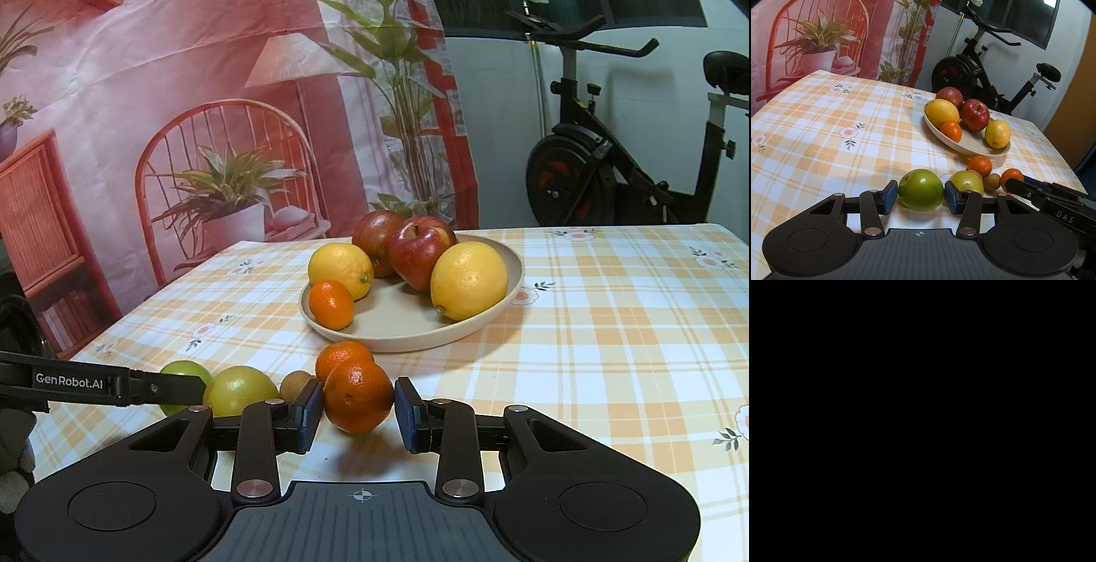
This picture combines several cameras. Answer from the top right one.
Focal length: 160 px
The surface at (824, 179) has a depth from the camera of 16.6 centimeters.
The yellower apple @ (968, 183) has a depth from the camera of 16.6 centimeters.
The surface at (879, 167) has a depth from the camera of 20.5 centimeters.
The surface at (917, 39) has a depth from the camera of 79.8 centimeters.
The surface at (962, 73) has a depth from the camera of 123.0 centimeters.
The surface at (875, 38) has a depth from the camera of 57.8 centimeters.
